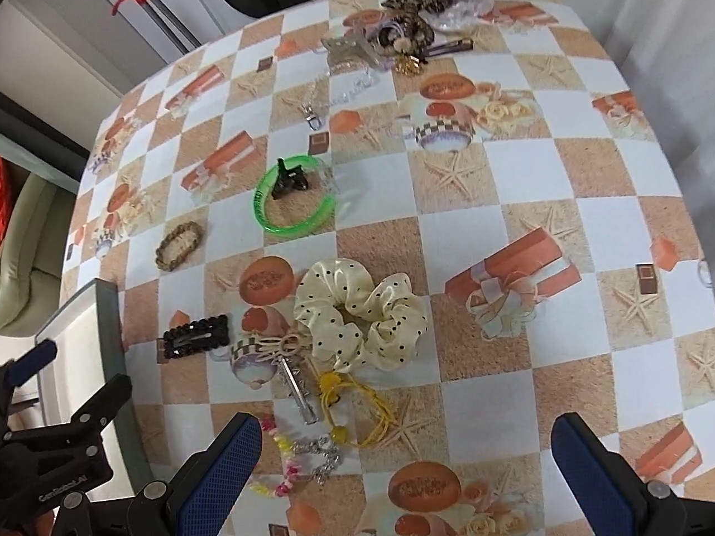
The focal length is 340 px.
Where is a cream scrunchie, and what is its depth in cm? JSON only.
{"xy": [393, 314], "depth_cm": 21.2}
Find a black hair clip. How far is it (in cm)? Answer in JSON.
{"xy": [205, 334], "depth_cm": 26.5}
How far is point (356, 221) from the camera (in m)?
0.265
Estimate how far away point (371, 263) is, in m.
0.259
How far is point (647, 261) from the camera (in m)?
0.232
